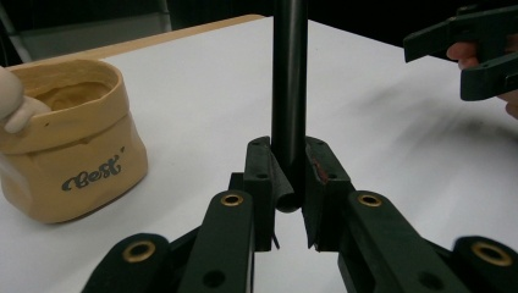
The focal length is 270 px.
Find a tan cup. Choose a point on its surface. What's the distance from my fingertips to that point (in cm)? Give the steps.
Where the fingertips would meet: at (281, 164), depth ≈ 11.4 cm
Tan cup: at (75, 158), depth ≈ 14.7 cm
Ahead = object depth - fingertip depth = 14.7 - 11.4 = 3.3 cm
Right of the fingertips ≈ -11.2 cm
Down from the fingertips ≈ -0.1 cm
Total distance = √(ahead² + right² + down²) = √(3.3² + (-11.2)² + (-0.1)²) = 11.7 cm
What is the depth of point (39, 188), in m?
0.145
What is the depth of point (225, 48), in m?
0.412
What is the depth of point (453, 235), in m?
0.180
